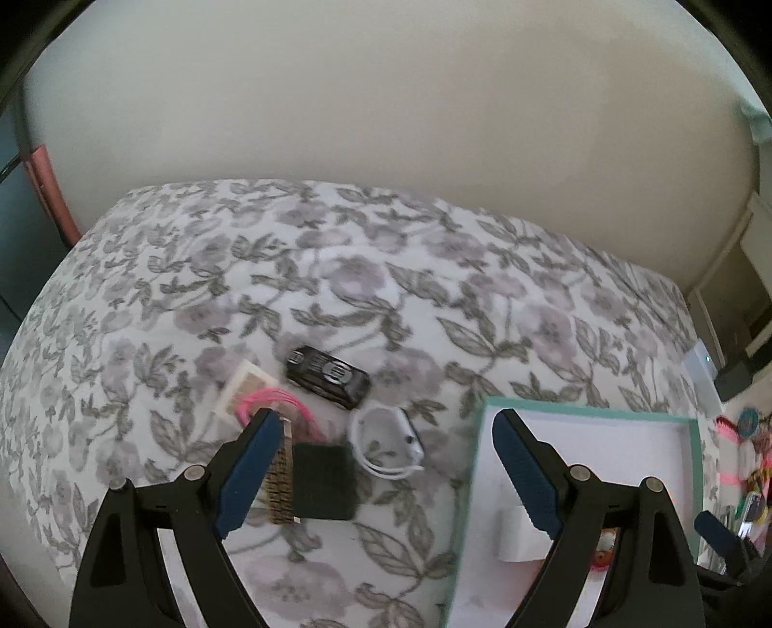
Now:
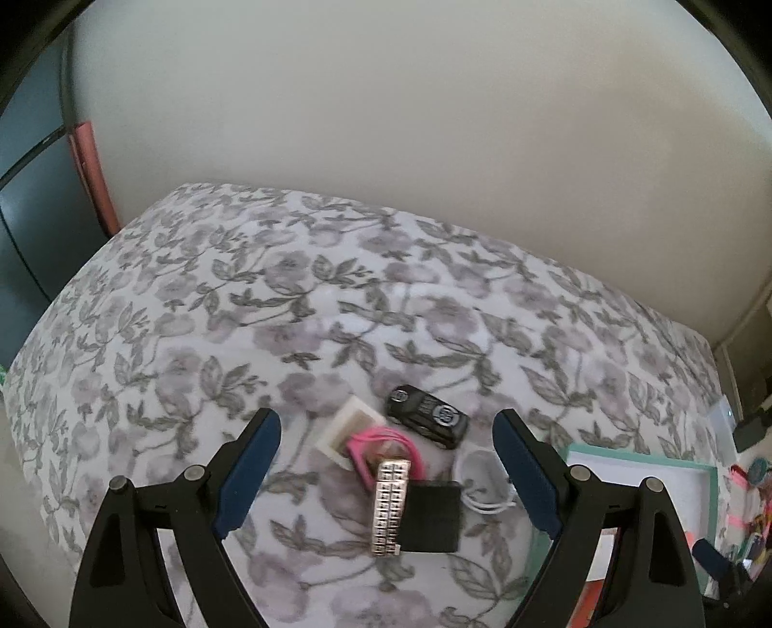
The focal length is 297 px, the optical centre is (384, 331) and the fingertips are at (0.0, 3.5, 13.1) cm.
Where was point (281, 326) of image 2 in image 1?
[197, 306]
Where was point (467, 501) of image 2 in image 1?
[365, 464]
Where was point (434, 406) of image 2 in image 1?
[325, 363]
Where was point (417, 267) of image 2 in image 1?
[330, 232]
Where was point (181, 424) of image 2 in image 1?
[120, 408]
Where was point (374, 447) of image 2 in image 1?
[261, 408]
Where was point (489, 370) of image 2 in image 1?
[399, 324]
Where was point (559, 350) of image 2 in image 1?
[481, 297]
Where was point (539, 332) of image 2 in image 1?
[457, 280]
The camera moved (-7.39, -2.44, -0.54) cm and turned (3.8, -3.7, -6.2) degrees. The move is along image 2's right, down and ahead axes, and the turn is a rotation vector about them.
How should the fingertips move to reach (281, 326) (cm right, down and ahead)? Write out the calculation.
Same point in image 1: (197, 306)
Lens distortion: too large to triangulate
Depth ≈ 29.0 cm
Right of the camera ≈ -10.6 cm
Down from the camera ≈ -0.5 cm
From the fingertips = (right, down, depth) - fingertips = (-10.6, -0.5, 29.0) - (0.0, 3.5, 13.1) = (-10.6, -4.0, 15.9) cm
If I closed now, would that point be between the fingertips? no
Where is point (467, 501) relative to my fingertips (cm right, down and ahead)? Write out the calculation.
Same point in image 1: (365, 464)
Lens distortion: too large to triangulate
Depth ≈ 19.3 cm
Right of the camera ≈ 6.3 cm
Down from the camera ≈ 12.9 cm
From the fingertips = (right, down, depth) - fingertips = (6.3, 12.9, 19.3) - (0.0, 3.5, 13.1) = (6.3, 9.4, 6.2) cm
If I closed now, would that point be between the fingertips? no
